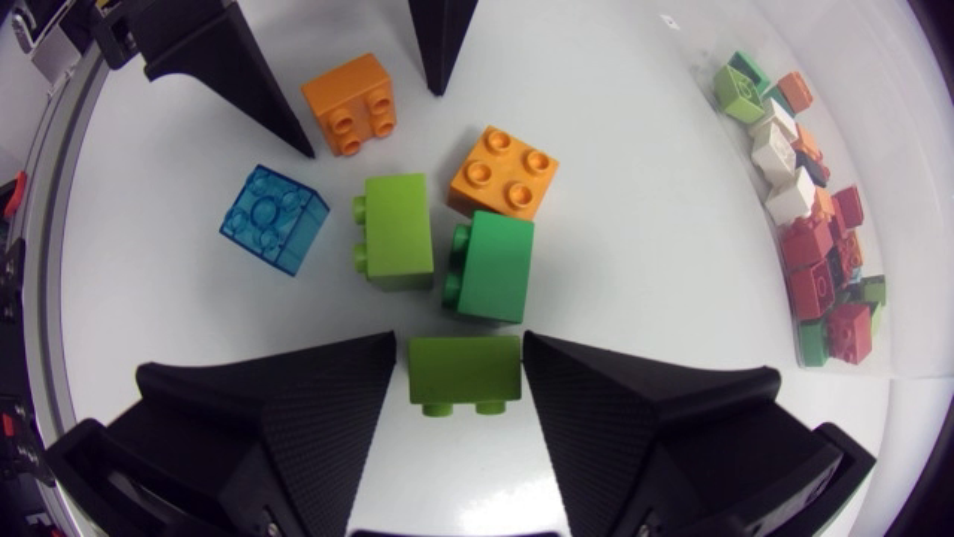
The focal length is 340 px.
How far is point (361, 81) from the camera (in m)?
0.111
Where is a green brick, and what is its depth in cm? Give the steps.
Location: (465, 372)
Opposite edges: (410, 377), (521, 375)
Apparent size = sqrt((521 - 410)**2 + (377 - 375)**2) = 111 px
Actual size ~ 3.1 cm
Depth = focal length * actual size / apparent size = 340 * 3.1 / 111 = 9.5 cm
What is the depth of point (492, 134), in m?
0.119
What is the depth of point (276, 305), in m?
0.118
